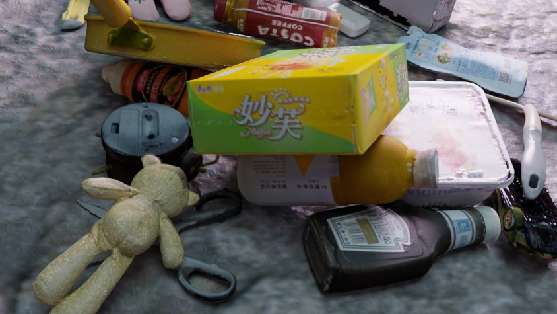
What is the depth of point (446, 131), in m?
0.645
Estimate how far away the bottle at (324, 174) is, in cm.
57.5
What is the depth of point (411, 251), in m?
0.556
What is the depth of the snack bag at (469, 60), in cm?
88.0
